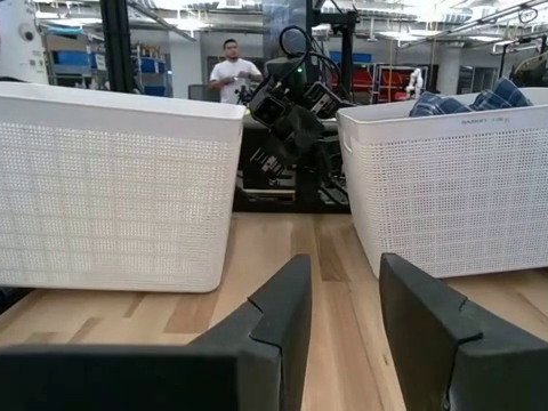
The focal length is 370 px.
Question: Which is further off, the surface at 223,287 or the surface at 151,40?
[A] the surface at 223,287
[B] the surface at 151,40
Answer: B

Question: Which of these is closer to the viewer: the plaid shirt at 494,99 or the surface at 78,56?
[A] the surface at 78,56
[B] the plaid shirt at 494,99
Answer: B

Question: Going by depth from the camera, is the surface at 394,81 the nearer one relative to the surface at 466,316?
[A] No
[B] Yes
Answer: A

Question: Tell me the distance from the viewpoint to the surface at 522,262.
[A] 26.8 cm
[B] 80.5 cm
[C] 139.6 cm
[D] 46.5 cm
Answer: D

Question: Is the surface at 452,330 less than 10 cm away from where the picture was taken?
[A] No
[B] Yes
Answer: B

